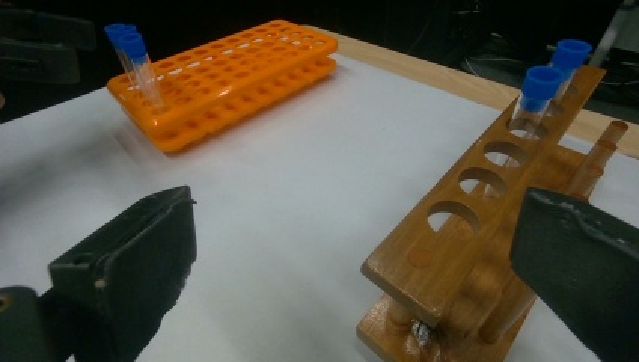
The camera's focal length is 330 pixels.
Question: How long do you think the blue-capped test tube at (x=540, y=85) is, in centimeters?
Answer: 3.4

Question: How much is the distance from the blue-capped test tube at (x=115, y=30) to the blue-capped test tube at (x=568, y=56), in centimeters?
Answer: 32.5

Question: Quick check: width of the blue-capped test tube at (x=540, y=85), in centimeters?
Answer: 1.4

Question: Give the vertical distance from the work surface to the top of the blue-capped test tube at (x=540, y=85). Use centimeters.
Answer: 12.1

